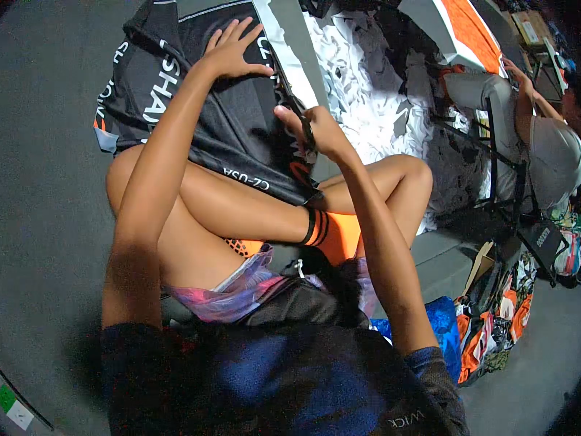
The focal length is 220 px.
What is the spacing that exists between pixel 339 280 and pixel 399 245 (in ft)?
0.60

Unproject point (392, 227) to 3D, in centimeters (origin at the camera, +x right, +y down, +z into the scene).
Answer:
(14.3, 1.3, 29.1)

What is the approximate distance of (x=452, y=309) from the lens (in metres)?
0.54

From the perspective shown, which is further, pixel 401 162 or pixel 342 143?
pixel 401 162

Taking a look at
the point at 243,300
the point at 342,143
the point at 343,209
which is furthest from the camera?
the point at 343,209

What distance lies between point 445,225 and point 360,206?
0.98 m

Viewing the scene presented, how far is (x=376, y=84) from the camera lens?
0.74m

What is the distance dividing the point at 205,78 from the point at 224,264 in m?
0.30

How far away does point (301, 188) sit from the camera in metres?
0.40

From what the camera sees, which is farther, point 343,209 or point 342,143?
point 343,209

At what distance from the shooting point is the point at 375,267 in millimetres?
306

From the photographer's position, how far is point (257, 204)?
36.7cm

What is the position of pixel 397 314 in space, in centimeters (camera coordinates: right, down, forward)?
(15.9, 13.8, 27.7)

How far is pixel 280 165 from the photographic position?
391 mm

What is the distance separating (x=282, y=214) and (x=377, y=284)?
0.640 feet

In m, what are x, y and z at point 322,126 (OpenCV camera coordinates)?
(0.048, -0.135, 0.309)

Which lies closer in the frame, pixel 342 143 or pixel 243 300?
pixel 342 143

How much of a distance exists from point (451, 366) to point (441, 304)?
206mm

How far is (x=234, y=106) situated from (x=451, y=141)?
1152 millimetres

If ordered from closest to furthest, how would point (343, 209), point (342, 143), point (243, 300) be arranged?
1. point (342, 143)
2. point (243, 300)
3. point (343, 209)

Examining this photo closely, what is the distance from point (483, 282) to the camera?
0.61 meters

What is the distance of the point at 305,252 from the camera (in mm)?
446

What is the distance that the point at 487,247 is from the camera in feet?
2.04
